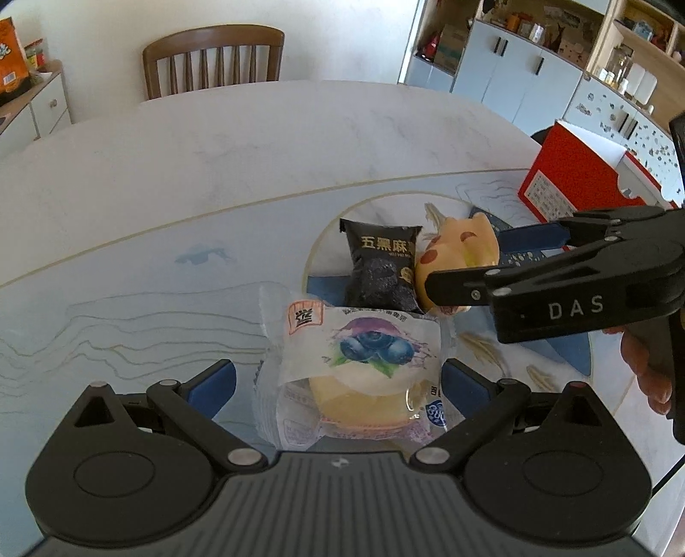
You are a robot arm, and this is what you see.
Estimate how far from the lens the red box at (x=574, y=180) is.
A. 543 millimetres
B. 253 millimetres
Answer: B
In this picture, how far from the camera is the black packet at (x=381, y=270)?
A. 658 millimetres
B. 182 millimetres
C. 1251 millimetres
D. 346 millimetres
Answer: B
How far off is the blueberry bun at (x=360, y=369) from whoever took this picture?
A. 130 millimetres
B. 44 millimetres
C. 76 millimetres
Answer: A
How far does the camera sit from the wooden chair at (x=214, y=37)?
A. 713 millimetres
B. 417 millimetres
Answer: A
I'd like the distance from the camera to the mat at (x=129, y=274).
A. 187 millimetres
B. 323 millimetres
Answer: A
